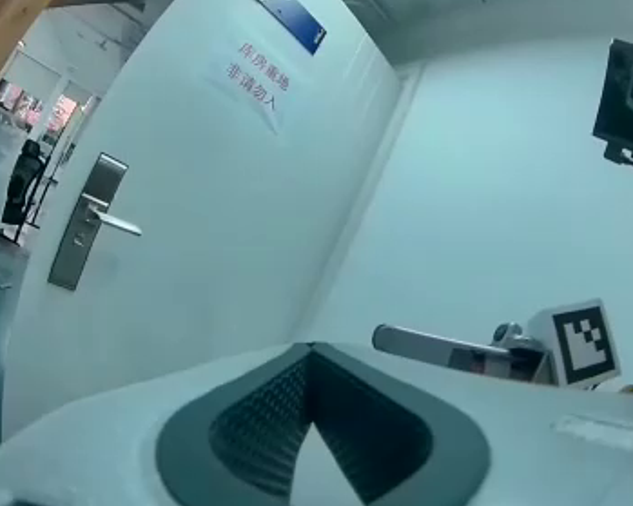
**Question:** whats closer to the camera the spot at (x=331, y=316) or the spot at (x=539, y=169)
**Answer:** The spot at (x=539, y=169)

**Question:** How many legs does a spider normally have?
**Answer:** A spider normally has eight legs.

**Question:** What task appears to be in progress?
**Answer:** Unclear; possibly approaching or opening a door

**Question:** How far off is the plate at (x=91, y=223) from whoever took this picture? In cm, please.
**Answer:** 52.1 centimeters

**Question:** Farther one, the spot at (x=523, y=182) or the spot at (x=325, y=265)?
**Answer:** The spot at (x=325, y=265)

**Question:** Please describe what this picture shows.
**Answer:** The picture shows a tilted view, past a gripper's dark ribbed fingers, of an indoor space with a white door bearing a paper notice, a pale wall, and a black-and-white square marker at the right.

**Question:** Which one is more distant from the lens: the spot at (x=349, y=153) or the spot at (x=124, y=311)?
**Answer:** The spot at (x=349, y=153)

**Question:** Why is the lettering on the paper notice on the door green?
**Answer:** The lettering on the notice is red, not green.

